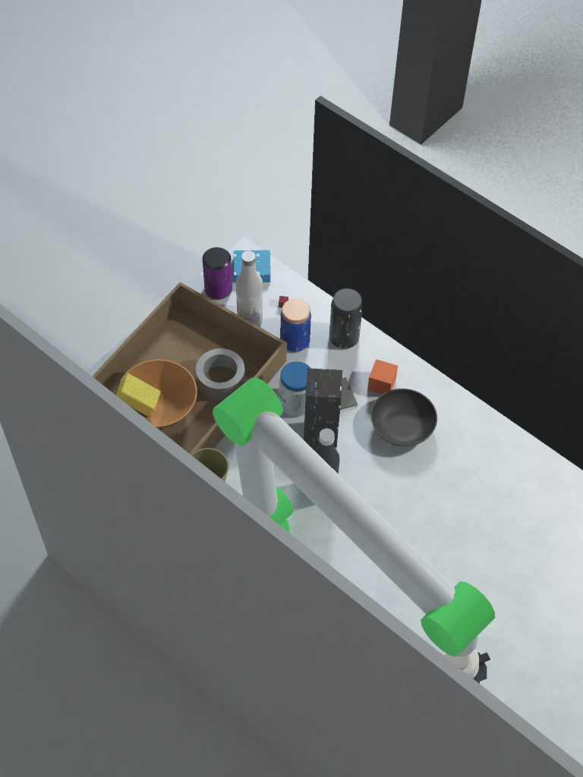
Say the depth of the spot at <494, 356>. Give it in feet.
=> approx. 10.1 feet
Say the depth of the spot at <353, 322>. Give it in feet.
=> approx. 8.9 feet
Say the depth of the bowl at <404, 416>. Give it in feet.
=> approx. 8.9 feet
